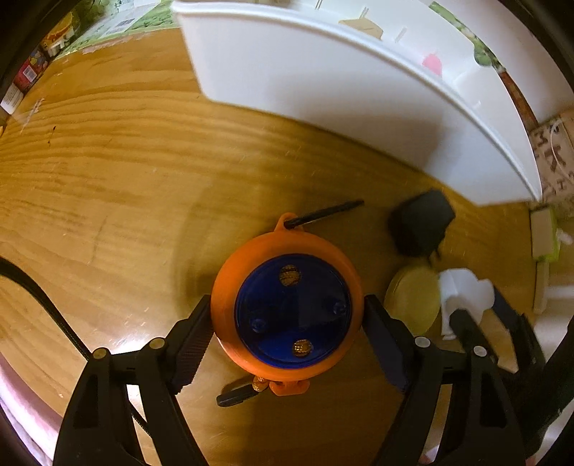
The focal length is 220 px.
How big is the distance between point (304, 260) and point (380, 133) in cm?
10.2

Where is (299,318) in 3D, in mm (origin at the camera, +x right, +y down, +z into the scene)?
(5, 35, 93)

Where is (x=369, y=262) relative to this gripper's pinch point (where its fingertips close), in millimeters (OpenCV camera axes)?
(56, -19, 11)

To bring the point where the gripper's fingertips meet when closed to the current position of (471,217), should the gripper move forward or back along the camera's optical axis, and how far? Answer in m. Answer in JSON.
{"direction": "forward", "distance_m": 0.041}

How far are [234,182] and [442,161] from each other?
0.151m

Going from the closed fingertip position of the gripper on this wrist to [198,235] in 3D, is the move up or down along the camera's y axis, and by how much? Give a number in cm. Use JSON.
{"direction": "up", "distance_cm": 3.7}

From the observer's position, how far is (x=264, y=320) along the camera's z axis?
0.300ft

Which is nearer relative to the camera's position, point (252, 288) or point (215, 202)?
point (252, 288)

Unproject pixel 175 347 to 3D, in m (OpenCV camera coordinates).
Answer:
(-0.042, 0.040, 0.068)

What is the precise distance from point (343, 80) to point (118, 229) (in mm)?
160

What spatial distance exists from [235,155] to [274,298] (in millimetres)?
92

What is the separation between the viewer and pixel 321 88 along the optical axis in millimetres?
100

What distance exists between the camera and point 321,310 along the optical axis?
9.5 centimetres

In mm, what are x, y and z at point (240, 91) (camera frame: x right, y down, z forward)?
(-30, -93, 114)

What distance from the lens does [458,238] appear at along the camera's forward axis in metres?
0.163

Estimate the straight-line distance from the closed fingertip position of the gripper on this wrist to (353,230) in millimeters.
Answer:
61

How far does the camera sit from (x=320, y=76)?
90 millimetres

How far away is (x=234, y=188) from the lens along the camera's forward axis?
129mm

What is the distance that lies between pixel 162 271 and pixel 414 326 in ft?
0.550

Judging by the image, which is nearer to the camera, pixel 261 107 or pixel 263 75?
pixel 263 75

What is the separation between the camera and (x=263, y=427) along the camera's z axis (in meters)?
0.115

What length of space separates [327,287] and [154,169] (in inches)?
5.02

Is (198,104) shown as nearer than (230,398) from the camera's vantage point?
No

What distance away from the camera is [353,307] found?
9.9 cm

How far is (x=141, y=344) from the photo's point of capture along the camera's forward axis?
10.8cm
